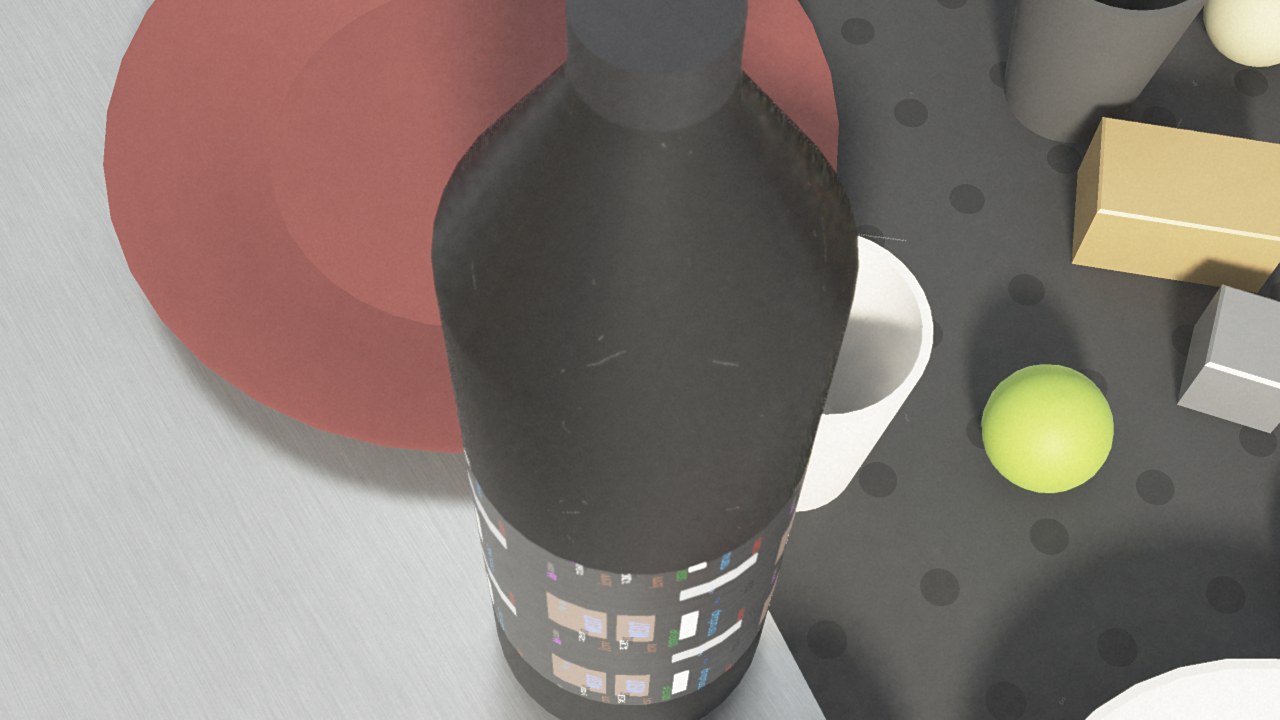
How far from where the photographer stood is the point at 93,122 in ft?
2.087

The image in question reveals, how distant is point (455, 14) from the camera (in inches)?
25.86

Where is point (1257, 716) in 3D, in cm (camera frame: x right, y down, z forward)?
(18.9, 10.9, 51.6)

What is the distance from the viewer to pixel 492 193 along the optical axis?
321mm

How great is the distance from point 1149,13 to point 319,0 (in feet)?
1.011

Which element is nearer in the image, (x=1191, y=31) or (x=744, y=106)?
(x=744, y=106)

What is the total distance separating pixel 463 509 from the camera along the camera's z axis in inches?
22.41

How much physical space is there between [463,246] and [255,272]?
285mm

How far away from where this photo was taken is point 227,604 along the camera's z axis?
0.553 metres

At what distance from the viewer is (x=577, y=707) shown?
51.4cm

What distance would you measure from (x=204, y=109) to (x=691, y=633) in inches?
11.79

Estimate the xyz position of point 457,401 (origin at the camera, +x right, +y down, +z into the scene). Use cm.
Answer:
(-4.1, 0.9, 38.1)

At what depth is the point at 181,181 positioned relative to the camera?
23.95 inches

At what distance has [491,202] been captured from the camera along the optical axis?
1.055 ft

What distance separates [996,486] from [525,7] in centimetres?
25.9

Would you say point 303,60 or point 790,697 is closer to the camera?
point 790,697

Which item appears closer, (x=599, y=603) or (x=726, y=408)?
(x=726, y=408)
